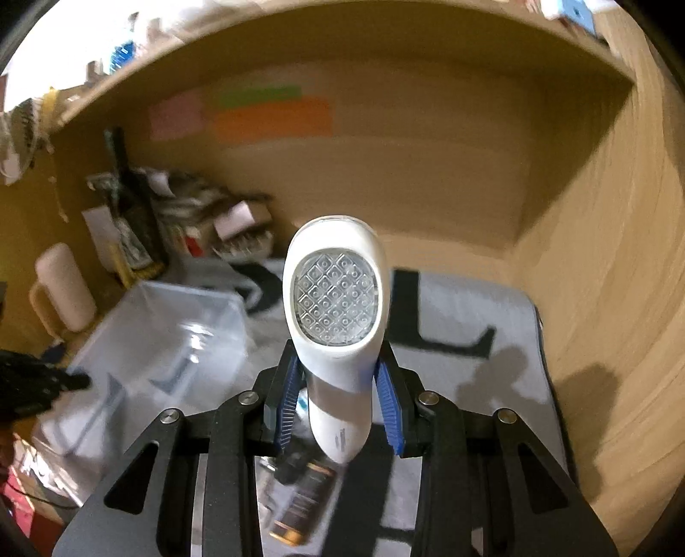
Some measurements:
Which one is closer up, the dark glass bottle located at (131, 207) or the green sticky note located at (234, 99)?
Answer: Between the dark glass bottle located at (131, 207) and the green sticky note located at (234, 99), the one more in the foreground is the dark glass bottle.
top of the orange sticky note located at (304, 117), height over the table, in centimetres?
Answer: The top of the orange sticky note located at (304, 117) is 25.1 cm above the table.
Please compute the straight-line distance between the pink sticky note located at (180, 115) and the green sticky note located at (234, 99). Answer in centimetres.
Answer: Taking depth into account, the pink sticky note located at (180, 115) and the green sticky note located at (234, 99) are 12.9 cm apart.
